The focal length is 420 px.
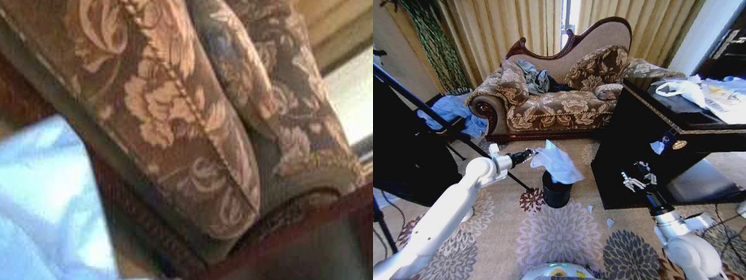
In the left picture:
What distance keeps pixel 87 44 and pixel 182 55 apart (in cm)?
22.2

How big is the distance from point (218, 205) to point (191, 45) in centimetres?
37.0

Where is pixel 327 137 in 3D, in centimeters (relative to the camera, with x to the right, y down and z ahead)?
(46.3, -0.1, 140.2)

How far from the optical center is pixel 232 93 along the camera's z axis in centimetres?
121.8

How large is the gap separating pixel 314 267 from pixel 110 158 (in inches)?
21.34

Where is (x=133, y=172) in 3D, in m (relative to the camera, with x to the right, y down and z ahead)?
(-0.146, 0.067, 1.115)

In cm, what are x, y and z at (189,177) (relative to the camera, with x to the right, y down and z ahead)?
(0.5, 7.2, 104.4)

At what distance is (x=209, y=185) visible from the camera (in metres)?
1.095

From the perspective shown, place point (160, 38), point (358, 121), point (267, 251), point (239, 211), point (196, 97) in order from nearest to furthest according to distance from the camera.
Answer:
point (267, 251) → point (160, 38) → point (196, 97) → point (239, 211) → point (358, 121)

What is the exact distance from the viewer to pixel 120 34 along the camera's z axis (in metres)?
0.771

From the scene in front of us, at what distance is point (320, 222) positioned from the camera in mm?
721

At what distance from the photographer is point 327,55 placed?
3.167 metres

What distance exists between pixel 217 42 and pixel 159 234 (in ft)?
1.558

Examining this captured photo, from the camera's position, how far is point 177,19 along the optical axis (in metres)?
0.895

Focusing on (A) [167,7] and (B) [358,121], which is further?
(B) [358,121]

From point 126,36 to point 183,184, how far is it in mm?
364

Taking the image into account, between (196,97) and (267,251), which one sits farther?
(196,97)

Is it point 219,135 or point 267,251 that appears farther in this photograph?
point 219,135

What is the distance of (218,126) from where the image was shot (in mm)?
1040

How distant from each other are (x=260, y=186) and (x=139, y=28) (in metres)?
0.655

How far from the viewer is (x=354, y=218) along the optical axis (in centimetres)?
70.5

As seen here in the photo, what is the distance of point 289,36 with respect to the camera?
5.498 feet

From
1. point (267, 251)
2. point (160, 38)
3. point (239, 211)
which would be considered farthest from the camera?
point (239, 211)
